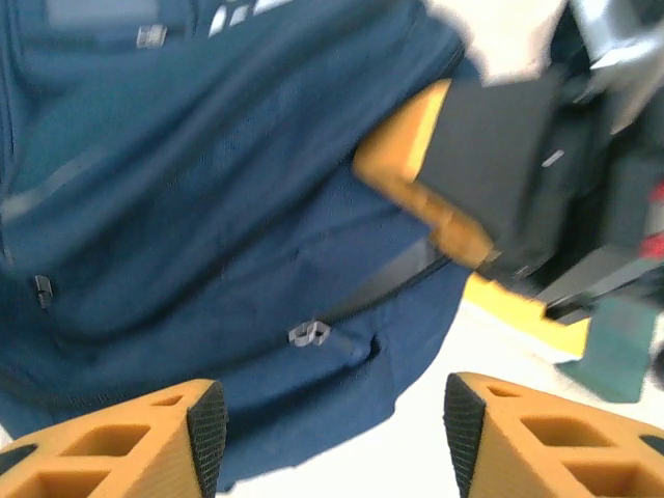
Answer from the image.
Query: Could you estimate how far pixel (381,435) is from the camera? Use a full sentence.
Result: Pixel (381,435) has a depth from the camera of 314 mm.
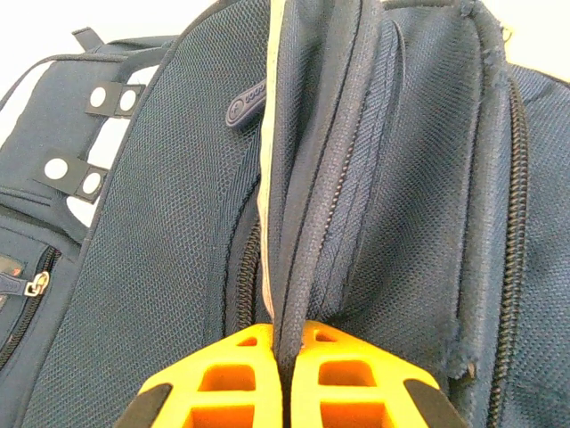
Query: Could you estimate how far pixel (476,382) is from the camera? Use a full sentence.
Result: Pixel (476,382) has a depth from the camera of 75 mm.
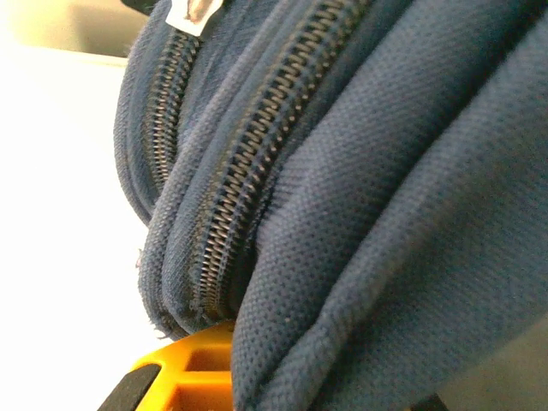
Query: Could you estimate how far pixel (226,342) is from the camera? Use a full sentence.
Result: Pixel (226,342) has a depth from the camera of 71 mm.
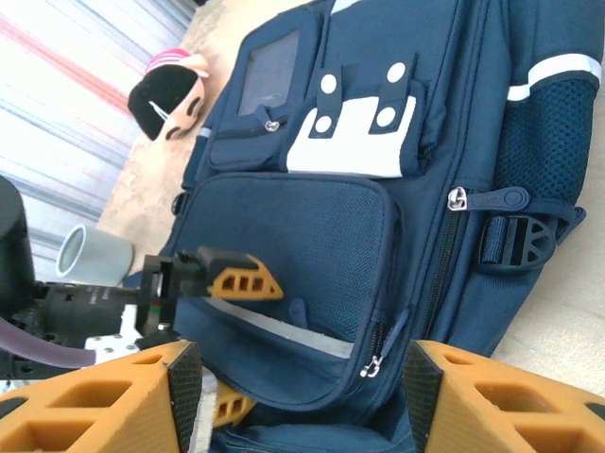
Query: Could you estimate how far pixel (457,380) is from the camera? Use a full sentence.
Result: Pixel (457,380) has a depth from the camera of 70 mm.
